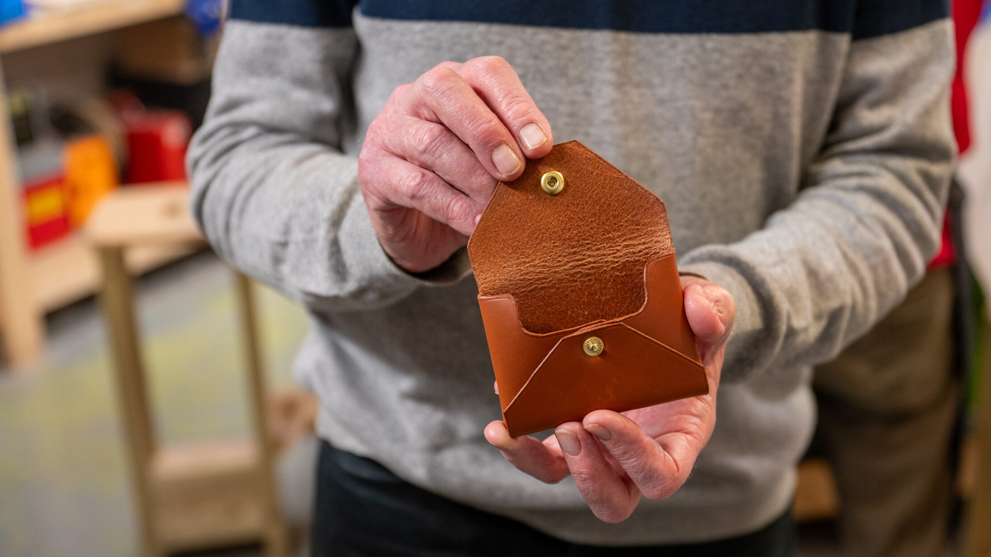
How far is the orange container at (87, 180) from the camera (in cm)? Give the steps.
Edges: (72, 140), (82, 224)
Physical size ≈ 27.0 cm
Size in the image = √((82 - 72)² + (224 - 140)²) = 85 px
Focal length ≈ 1030 px
Distance = focal length · physical size / size in the image = 1030 · 27.0 / 85 = 327.2 cm
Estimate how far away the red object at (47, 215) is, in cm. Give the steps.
Edges: (42, 179), (50, 243)
Physical size ≈ 19.4 cm
Size in the image = √((50 - 42)² + (243 - 179)²) = 64 px
Distance = focal length · physical size / size in the image = 1030 · 19.4 / 64 = 312.2 cm
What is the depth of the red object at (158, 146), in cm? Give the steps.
Edges: (157, 108), (157, 181)
Physical size ≈ 24.4 cm
Size in the image = 181 - 108 = 73 px
Distance = focal length · physical size / size in the image = 1030 · 24.4 / 73 = 344.3 cm
